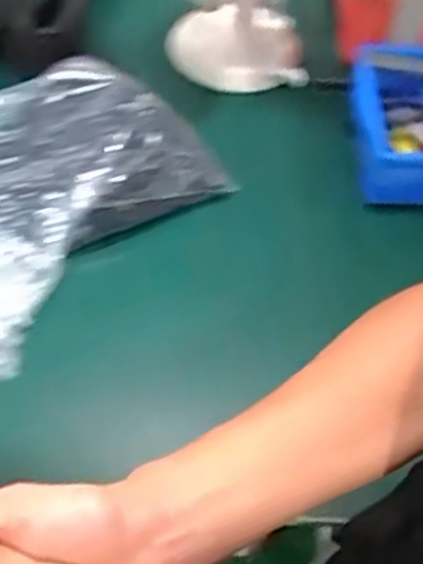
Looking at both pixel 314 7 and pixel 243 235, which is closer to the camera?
pixel 243 235

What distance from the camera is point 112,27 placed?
1.100 metres

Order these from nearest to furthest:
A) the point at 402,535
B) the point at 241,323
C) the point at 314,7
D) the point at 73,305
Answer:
the point at 402,535
the point at 73,305
the point at 241,323
the point at 314,7

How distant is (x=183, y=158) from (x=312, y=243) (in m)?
0.192

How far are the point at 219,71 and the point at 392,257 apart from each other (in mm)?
329

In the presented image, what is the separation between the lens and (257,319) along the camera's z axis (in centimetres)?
95.6

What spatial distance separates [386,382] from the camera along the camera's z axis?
0.475m

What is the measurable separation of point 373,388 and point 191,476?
4.77 inches

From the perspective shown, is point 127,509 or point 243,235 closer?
point 127,509

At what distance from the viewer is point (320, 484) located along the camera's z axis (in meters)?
0.463

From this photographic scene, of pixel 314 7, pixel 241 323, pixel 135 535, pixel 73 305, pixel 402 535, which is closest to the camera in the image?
pixel 135 535

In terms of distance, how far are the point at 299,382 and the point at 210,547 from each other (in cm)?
11.0

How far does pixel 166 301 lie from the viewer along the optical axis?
0.917 meters

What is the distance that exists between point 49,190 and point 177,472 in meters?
0.466

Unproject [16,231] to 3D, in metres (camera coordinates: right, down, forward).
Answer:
(-0.203, -0.053, 0.814)

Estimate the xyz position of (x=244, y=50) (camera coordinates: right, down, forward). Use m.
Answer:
(0.044, -0.311, 1.046)

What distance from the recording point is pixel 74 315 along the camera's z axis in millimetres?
869

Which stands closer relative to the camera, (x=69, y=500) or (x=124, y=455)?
(x=69, y=500)

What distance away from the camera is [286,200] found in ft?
3.106

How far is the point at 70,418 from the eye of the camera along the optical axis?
901mm

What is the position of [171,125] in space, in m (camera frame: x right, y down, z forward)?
(-0.044, -0.173, 0.867)

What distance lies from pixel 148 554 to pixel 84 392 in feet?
1.628

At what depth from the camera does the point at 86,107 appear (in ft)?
2.831
